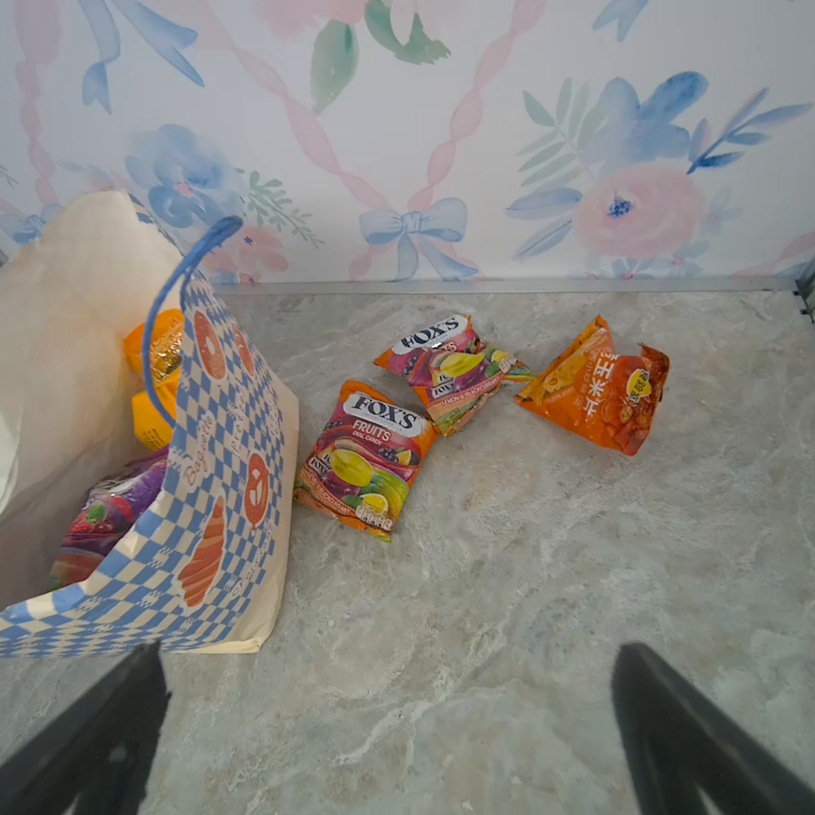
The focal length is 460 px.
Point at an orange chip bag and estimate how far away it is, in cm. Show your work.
Position in the image: (597, 390)
Edge pixels: (557, 358), (653, 415)
Size in pixels = √((653 − 557)² + (415 − 358)²) = 112 px
True size ≈ 11.2 cm
Distance = focal length × true size ÷ size in pixels = 460 × 11.2 ÷ 112 = 46.0 cm
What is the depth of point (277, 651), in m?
0.434
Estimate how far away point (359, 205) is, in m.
0.599
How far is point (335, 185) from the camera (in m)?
0.583
